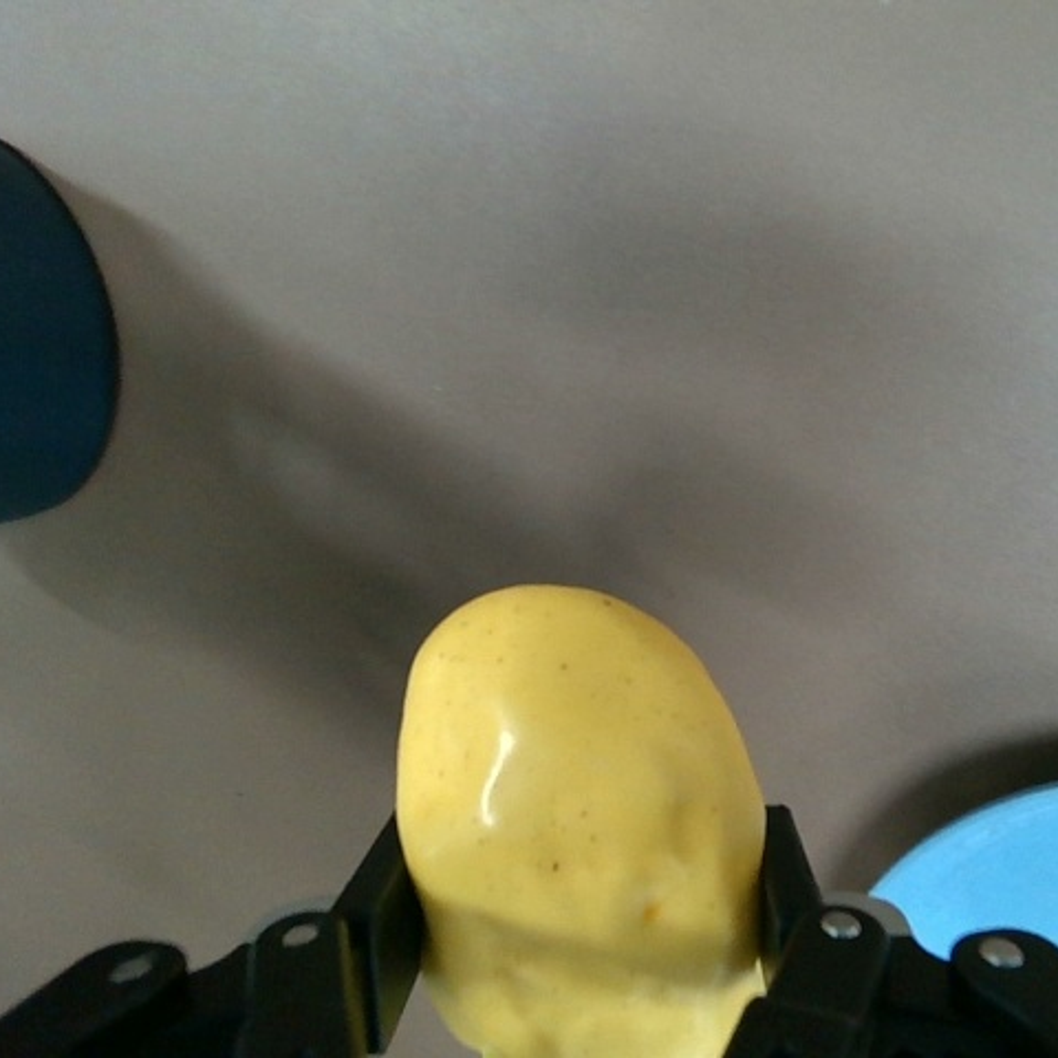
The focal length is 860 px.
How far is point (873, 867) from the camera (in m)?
0.281
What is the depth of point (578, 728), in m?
0.127
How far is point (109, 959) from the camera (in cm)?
10.4
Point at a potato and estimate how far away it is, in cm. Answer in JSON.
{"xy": [583, 810], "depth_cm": 12.4}
